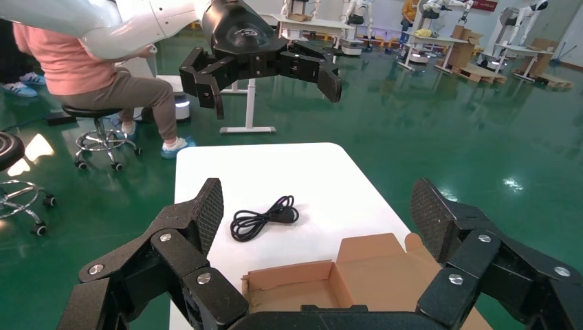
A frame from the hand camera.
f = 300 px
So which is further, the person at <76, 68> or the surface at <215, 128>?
surface at <215, 128>

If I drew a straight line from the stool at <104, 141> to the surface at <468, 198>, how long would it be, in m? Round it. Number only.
2.7

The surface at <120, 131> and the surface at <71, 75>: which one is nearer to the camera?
surface at <71, 75>

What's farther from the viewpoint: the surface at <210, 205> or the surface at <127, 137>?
surface at <127, 137>

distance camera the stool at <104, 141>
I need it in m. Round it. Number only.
2.1

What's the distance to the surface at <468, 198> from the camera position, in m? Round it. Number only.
2.2

